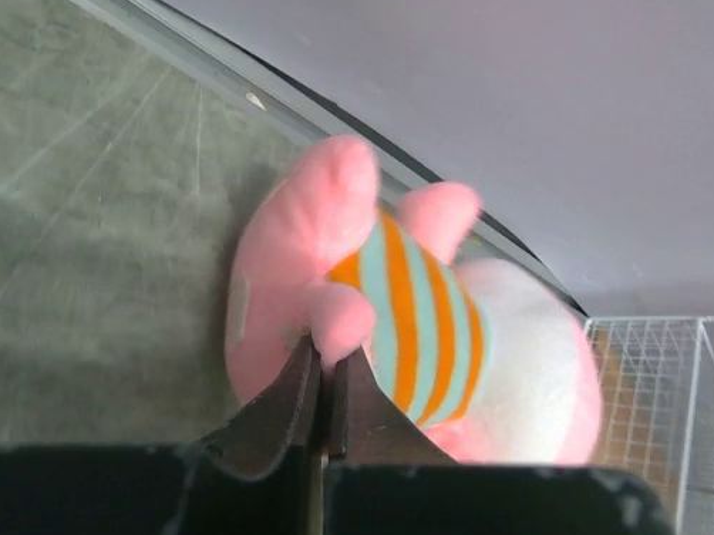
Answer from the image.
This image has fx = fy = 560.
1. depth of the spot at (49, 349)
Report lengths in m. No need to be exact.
0.15 metres.
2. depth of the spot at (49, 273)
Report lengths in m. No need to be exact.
0.16 metres.
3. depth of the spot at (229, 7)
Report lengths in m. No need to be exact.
0.19 metres.
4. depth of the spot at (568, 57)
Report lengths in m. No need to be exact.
0.20 metres.
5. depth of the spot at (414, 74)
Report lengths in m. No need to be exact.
0.22 metres.
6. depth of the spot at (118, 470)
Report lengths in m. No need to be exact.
0.03 metres.
